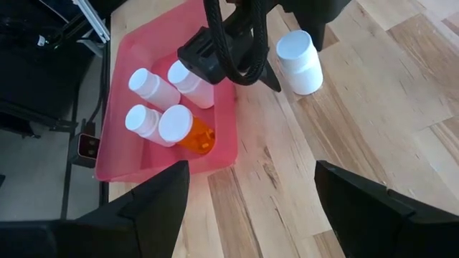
In the gripper's frame, the white bottle seen at (295, 49) sits relative to its pointing line, up or down, at 0.050 m up.
Along the tool axis, the white bottle seen at (295, 49) sits beyond the tool tip by 0.144 m.
Measured sideways from the fingers, the position of the white bottle seen at (295, 49) is 0.050 m right.
To line the gripper up with the red basket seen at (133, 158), it needs to move 0.164 m left.
